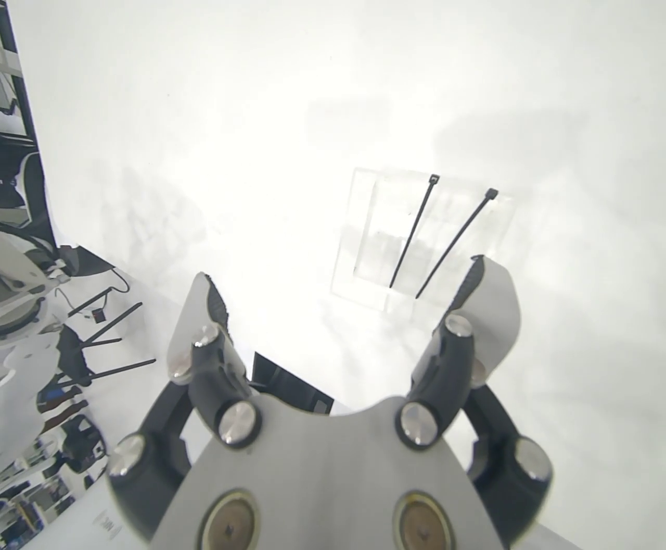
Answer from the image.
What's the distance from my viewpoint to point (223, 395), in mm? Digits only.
65
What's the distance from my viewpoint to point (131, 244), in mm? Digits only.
367
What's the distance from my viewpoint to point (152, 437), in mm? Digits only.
64
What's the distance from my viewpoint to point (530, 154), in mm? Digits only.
144
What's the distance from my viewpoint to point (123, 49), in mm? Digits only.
269
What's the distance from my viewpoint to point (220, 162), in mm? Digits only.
250
